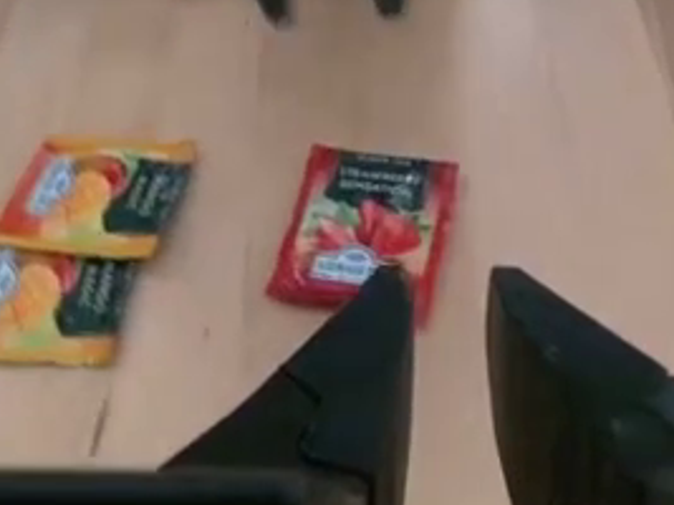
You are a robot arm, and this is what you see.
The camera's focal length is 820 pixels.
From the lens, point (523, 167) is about 34.9 centimetres away.
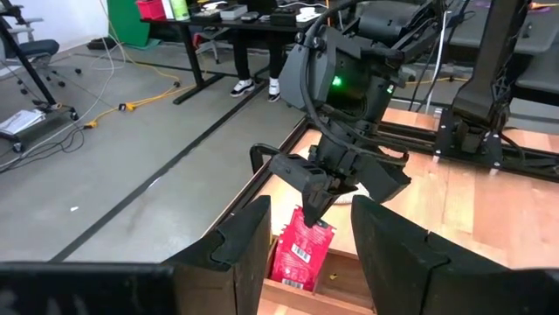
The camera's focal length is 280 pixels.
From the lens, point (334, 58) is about 25.1 centimetres away.
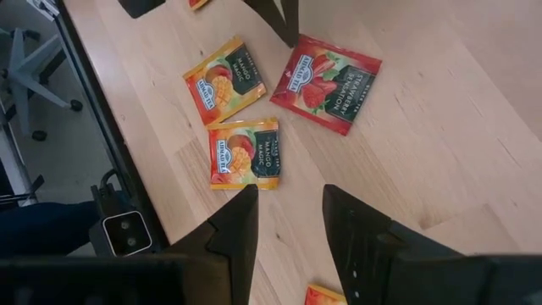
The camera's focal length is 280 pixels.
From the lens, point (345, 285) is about 8.6 centimetres away.
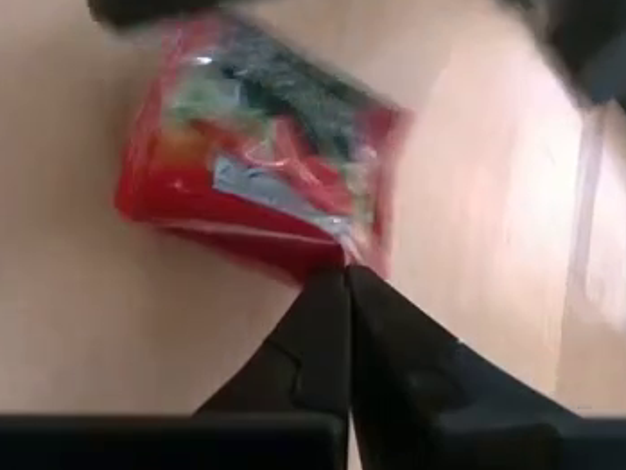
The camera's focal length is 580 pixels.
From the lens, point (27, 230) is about 8.9 centimetres away.
